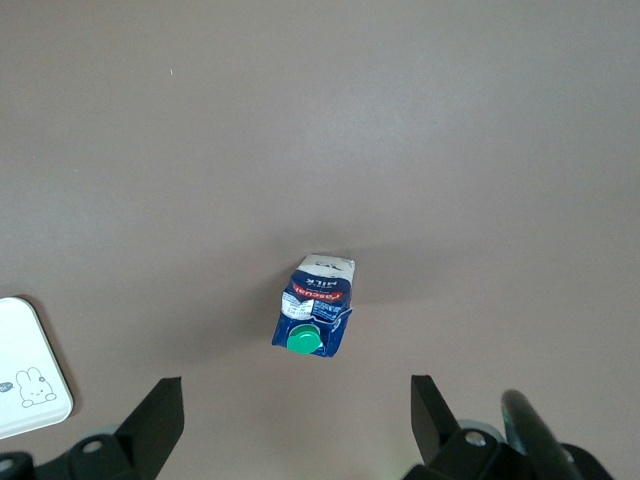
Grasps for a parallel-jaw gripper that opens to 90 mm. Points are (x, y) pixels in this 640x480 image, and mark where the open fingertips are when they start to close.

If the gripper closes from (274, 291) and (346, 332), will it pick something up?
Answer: Yes

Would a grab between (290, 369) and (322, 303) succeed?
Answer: No

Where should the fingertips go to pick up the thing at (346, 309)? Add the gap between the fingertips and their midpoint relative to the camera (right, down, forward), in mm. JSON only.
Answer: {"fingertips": [[272, 306], [353, 326]], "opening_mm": 90, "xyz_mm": [-10, 81, 418]}

